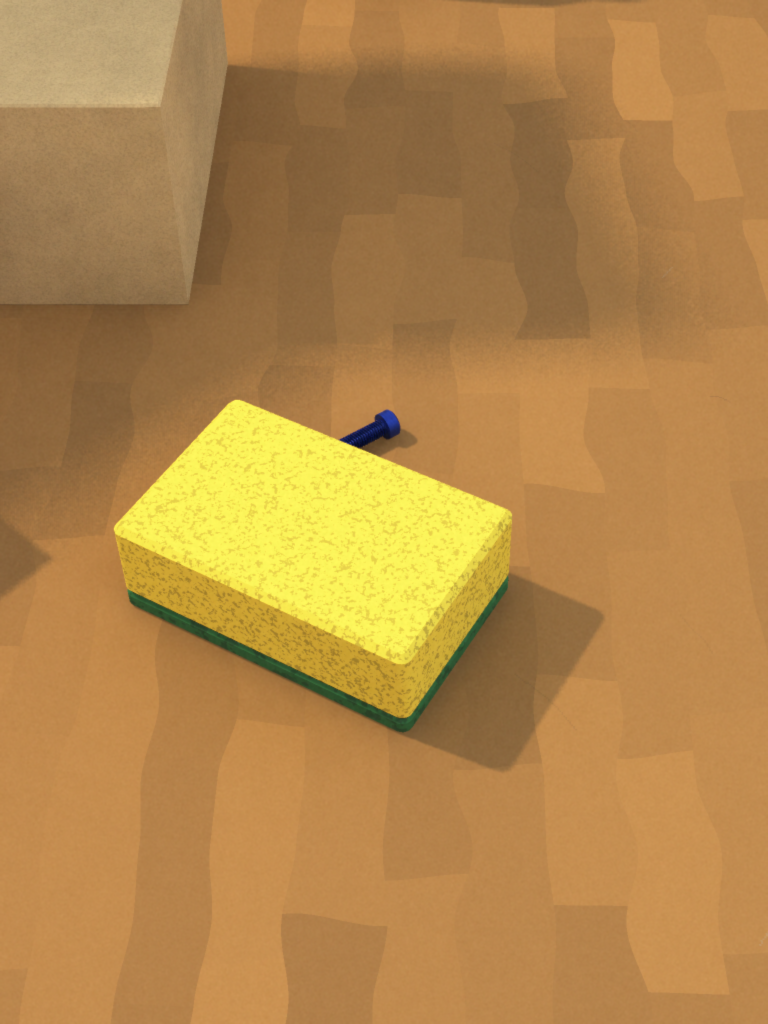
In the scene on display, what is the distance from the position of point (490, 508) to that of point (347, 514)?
0.042m

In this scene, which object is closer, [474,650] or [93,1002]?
[93,1002]

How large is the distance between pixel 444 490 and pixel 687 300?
0.160 metres

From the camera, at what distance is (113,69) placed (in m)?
0.529

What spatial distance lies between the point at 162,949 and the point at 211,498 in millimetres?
130

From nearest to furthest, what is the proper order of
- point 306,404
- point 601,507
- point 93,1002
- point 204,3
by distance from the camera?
point 93,1002, point 601,507, point 306,404, point 204,3

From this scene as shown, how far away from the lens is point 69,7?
1.826 feet

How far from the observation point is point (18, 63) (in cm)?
53.3

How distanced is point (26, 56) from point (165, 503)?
0.177 metres

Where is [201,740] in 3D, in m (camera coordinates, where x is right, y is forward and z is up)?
(-0.052, 0.450, -0.065)

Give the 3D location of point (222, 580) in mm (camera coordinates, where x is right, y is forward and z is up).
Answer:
(-45, 446, -19)

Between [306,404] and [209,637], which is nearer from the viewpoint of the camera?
[209,637]

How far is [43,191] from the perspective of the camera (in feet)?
1.775

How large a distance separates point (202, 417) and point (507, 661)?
0.471ft

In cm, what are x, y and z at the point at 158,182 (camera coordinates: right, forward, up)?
(-7.7, 53.7, 11.2)

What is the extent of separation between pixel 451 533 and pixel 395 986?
12.7 centimetres

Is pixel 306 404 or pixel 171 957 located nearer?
pixel 171 957

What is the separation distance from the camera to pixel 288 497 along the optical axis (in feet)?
1.524

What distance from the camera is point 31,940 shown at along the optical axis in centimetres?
40.9

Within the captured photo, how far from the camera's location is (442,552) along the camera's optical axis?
449mm

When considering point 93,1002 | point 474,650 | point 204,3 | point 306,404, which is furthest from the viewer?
point 204,3

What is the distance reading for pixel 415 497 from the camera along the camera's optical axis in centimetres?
46.4

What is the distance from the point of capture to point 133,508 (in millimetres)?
463
